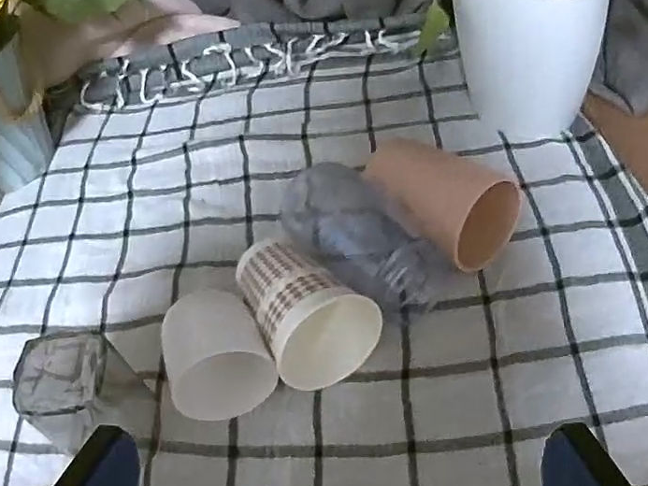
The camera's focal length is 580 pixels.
Query: Working left-to-right across the frame, which of the patterned paper cup @ (323, 330) and the white cup @ (219, 367) gets handled last, the patterned paper cup @ (323, 330) or the white cup @ (219, 367)?
Result: the patterned paper cup
Query: If the wrist camera were rolled a full turn about its viewing axis before the shot, which side of the patterned paper cup @ (323, 330) would the white cup @ (219, 367) appear on, left or right?
Result: left
